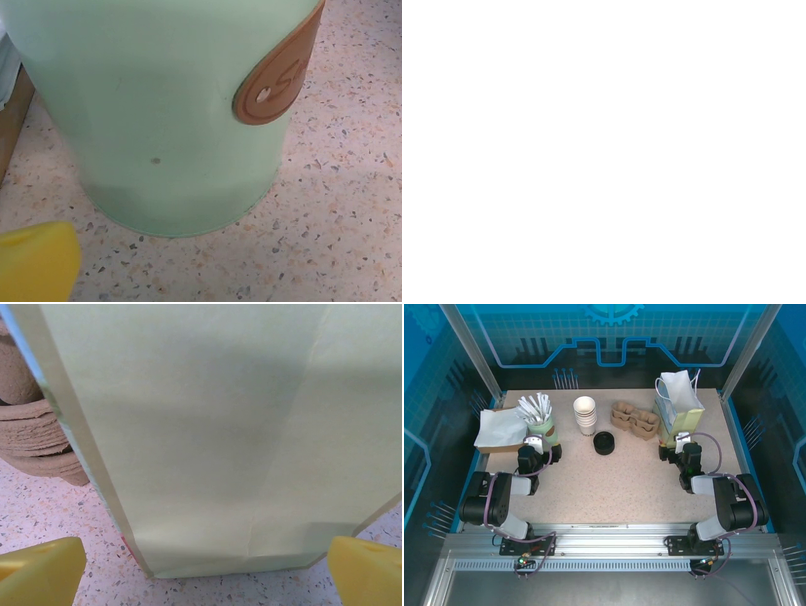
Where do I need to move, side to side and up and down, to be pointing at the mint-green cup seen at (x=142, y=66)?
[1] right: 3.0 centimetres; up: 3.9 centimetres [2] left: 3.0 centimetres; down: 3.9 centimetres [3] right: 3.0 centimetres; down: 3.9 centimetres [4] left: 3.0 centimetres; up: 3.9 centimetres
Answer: [4] left: 3.0 centimetres; up: 3.9 centimetres
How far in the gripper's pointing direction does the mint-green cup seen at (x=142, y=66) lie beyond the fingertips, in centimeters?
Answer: 1.8 centimetres
